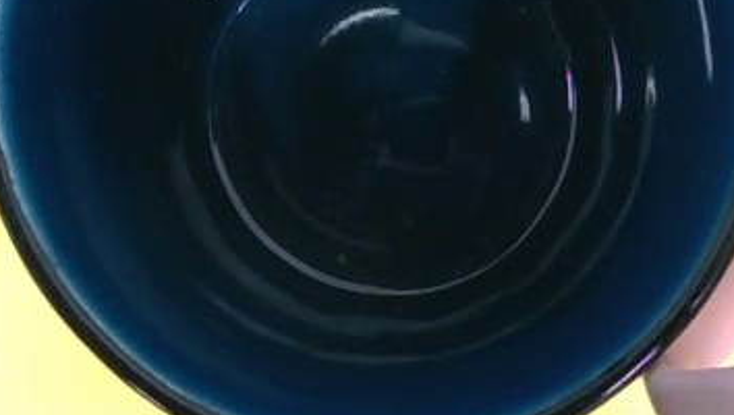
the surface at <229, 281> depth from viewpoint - 5 in
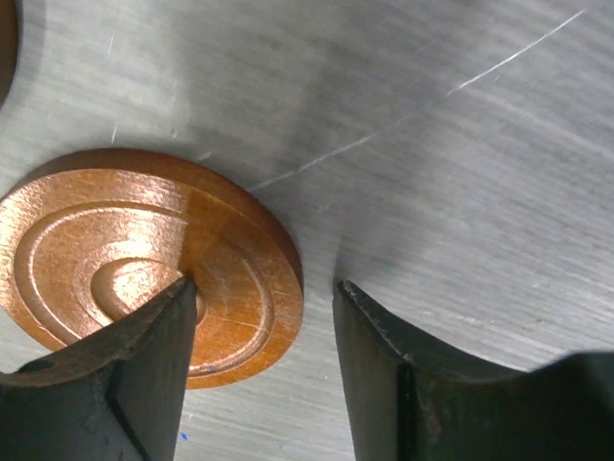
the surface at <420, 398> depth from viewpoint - 3 in
